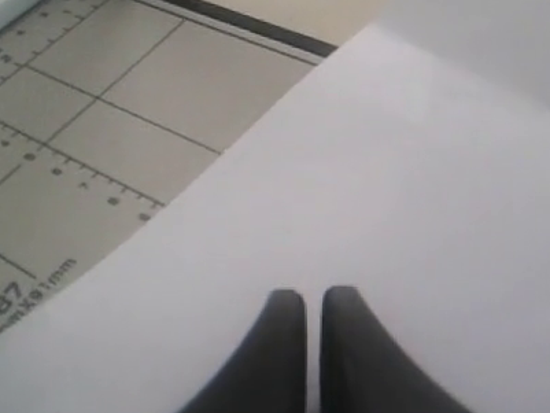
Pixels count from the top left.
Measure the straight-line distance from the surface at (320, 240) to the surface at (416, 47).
Roughly 6.9 cm.
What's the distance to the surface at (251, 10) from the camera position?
Its depth is about 26.9 cm.
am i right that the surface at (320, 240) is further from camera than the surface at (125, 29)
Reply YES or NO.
NO
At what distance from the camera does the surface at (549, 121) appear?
I'd say 15.9 cm.
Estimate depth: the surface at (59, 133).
It's roughly 18.3 cm from the lens.
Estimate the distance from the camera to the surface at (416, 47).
I'd estimate 18.1 cm.
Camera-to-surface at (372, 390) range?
Somewhere near 8.1 cm.
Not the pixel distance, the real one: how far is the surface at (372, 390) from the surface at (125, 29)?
They're about 16.0 cm apart.
